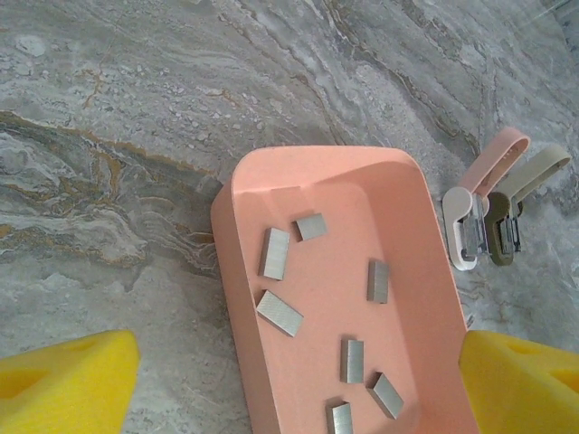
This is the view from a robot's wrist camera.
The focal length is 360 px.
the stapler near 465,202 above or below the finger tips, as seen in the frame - Above.
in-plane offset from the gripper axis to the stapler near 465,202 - Right: 13.2 centimetres; down: 3.8 centimetres.
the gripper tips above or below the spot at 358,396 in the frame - Above.
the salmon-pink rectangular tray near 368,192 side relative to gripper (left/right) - Right.
